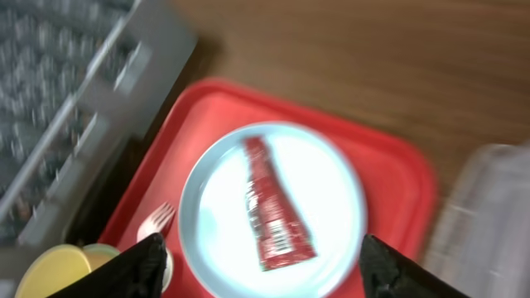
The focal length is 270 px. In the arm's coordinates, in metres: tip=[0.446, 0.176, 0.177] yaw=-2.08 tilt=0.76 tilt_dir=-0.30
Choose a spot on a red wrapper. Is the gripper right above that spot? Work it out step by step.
Red wrapper: at (280, 230)
Spot straight below the gripper: (298, 239)
Gap right in the picture ≈ -0.016 m
Gap up in the picture ≈ 0.008 m
Picture right, in the arm's axes = (cos(yaw), sin(yaw)) = (cos(-2.08), sin(-2.08)) = (-0.487, -0.873)
Picture up, in the arm's axes = (-sin(yaw), cos(yaw)) = (0.873, -0.487)
Move = gap right · picture right + gap up · picture up = -0.016 · (-0.487, -0.873) + 0.008 · (0.873, -0.487) = (0.015, 0.010) m
Goal = tip + move = (0.446, 0.176) + (0.015, 0.010) = (0.461, 0.186) m
Length of the move = √(0.015² + 0.010²) = 0.018 m
Lined up (within 0.02 m)? 0.018 < 0.02, so yes
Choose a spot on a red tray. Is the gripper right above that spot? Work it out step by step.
Red tray: at (218, 107)
Spot straight below the gripper: (298, 239)
Gap right in the picture ≈ -0.093 m
Gap up in the picture ≈ 0.155 m
Picture right, in the arm's axes = (cos(yaw), sin(yaw)) = (cos(-2.08), sin(-2.08)) = (-0.487, -0.873)
Picture up, in the arm's axes = (-sin(yaw), cos(yaw)) = (0.873, -0.487)
Move = gap right · picture right + gap up · picture up = -0.093 · (-0.487, -0.873) + 0.155 · (0.873, -0.487) = (0.181, 0.006) m
Goal = tip + move = (0.446, 0.176) + (0.181, 0.006) = (0.627, 0.182) m
Length of the move = √(0.181² + 0.006²) = 0.181 m
Lined up (within 0.02 m)? 0.181 ≥ 0.02, so no
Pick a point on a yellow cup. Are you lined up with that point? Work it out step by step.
Yellow cup: at (61, 266)
Spot straight below the gripper: (298, 239)
Gap right in the picture ≈ -0.189 m
Gap up in the picture ≈ -0.022 m
Picture right, in the arm's axes = (cos(yaw), sin(yaw)) = (cos(-2.08), sin(-2.08)) = (-0.487, -0.873)
Picture up, in the arm's axes = (-sin(yaw), cos(yaw)) = (0.873, -0.487)
Move = gap right · picture right + gap up · picture up = -0.189 · (-0.487, -0.873) + (-0.022) · (0.873, -0.487) = (0.073, 0.176) m
Goal = tip + move = (0.446, 0.176) + (0.073, 0.176) = (0.519, 0.352) m
Length of the move = √(0.073² + 0.176²) = 0.191 m
Lined up (within 0.02 m)? 0.191 ≥ 0.02, so no
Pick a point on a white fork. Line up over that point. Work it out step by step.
White fork: at (155, 223)
Spot straight below the gripper: (298, 239)
Gap right in the picture ≈ -0.158 m
Gap up in the picture ≈ 0.015 m
Picture right, in the arm's axes = (cos(yaw), sin(yaw)) = (cos(-2.08), sin(-2.08)) = (-0.487, -0.873)
Picture up, in the arm's axes = (-sin(yaw), cos(yaw)) = (0.873, -0.487)
Move = gap right · picture right + gap up · picture up = -0.158 · (-0.487, -0.873) + 0.015 · (0.873, -0.487) = (0.090, 0.131) m
Goal = tip + move = (0.446, 0.176) + (0.090, 0.131) = (0.536, 0.307) m
Length of the move = √(0.090² + 0.131²) = 0.159 m
Lined up before moving (within 0.02 m)? 0.159 ≥ 0.02, so no
